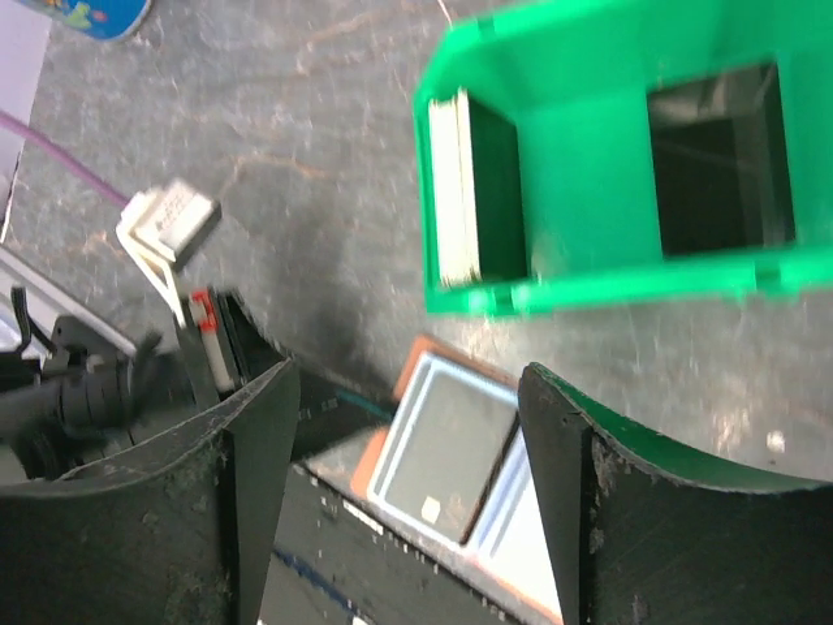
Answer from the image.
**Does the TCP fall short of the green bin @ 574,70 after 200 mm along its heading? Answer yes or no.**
no

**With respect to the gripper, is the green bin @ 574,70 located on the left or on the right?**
Hmm, right.

